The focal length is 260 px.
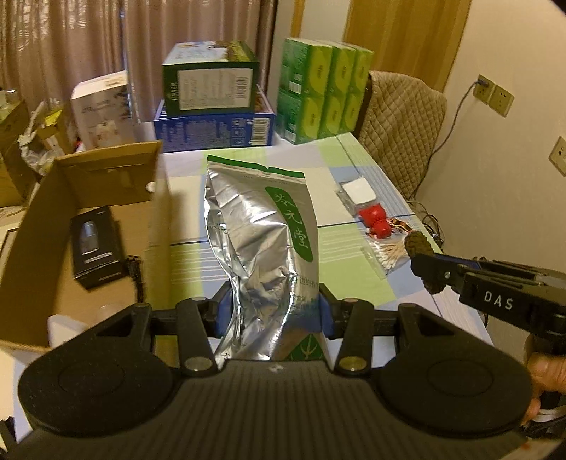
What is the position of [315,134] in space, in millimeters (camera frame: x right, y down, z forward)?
(105, -237, 668)

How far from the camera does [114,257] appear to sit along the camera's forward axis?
32.4 cm

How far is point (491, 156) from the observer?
0.671 metres

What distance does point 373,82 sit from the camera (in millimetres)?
676

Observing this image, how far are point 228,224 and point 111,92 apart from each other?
0.513 metres

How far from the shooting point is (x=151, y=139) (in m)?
0.600

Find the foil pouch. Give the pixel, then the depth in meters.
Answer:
(262, 244), 0.140 meters

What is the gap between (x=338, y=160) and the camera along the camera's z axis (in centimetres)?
63.3

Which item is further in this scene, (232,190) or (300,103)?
(300,103)

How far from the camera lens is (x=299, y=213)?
0.154 metres

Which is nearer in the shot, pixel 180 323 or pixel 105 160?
pixel 180 323

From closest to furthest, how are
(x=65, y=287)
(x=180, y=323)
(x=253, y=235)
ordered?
(x=180, y=323), (x=253, y=235), (x=65, y=287)

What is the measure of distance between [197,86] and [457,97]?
3.031ft

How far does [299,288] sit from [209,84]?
49.8 centimetres

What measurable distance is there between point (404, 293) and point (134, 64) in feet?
5.244

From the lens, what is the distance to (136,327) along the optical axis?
0.239ft

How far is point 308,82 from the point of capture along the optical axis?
0.536 m

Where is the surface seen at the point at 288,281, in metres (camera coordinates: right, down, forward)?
(0.006, 0.028, 0.128)
